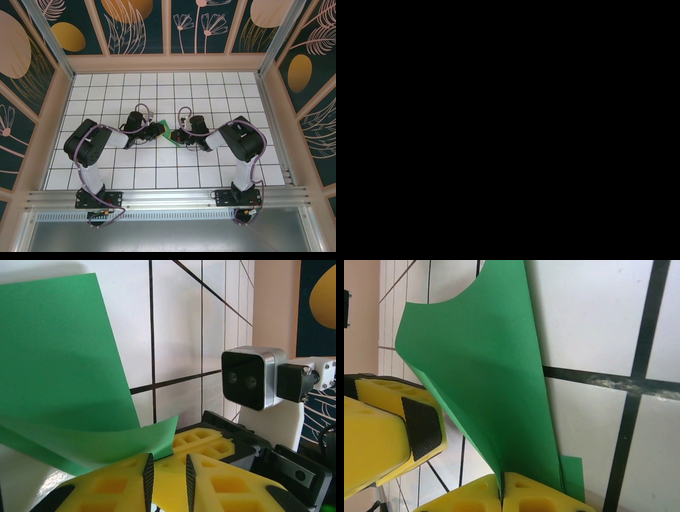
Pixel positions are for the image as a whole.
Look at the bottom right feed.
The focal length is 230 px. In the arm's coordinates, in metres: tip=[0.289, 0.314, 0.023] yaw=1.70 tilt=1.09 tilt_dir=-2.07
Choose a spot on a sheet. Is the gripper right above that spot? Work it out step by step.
Sheet: at (485, 374)
Going straight down, the gripper lands at: (526, 481)
Gap right in the image ≈ -0.014 m
Gap up in the image ≈ 0.047 m
Image right, in the arm's axes = (cos(yaw), sin(yaw)) = (cos(1.70), sin(1.70)) = (-0.129, 0.992)
Image up, in the arm's axes = (-sin(yaw), cos(yaw)) = (-0.992, -0.129)
Move = gap right · image right + gap up · image up = -0.014 · (-0.129, 0.992) + 0.047 · (-0.992, -0.129) = (-0.045, -0.020) m
Target = tip + move = (0.289, 0.314) + (-0.045, -0.020) = (0.244, 0.294) m
Length of the move = √((-0.045)² + (-0.020)²) = 0.049 m
Lined up (within 0.02 m)? 0.049 ≥ 0.02, so no
